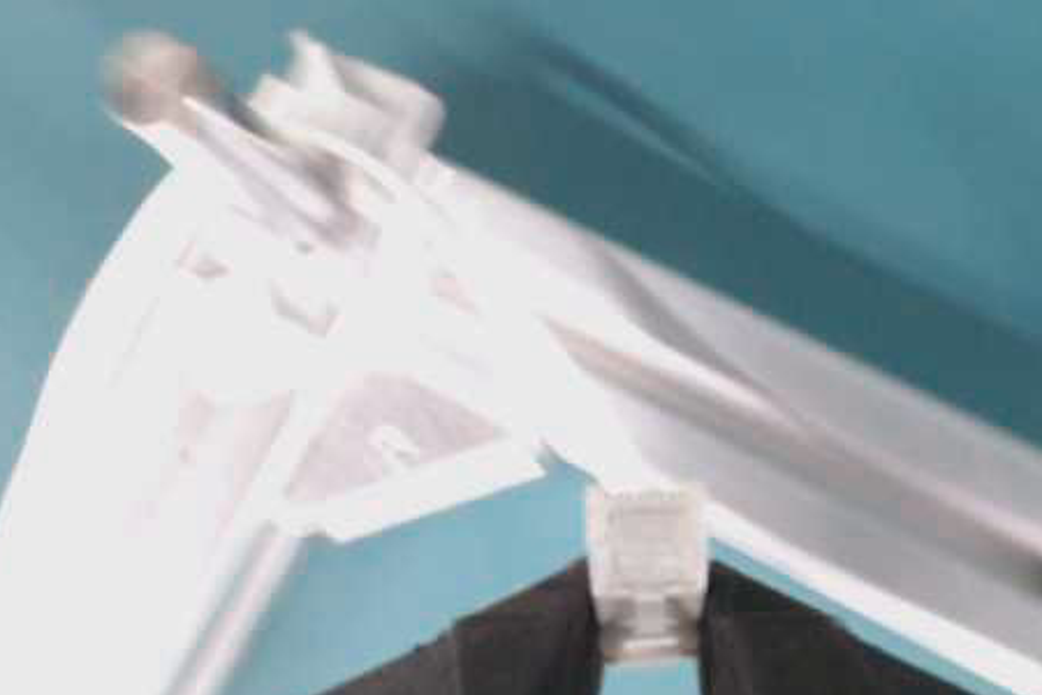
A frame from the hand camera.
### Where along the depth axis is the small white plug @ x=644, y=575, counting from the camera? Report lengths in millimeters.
About 148 millimeters.

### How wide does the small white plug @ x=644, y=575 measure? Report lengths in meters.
Somewhere near 0.01 meters.

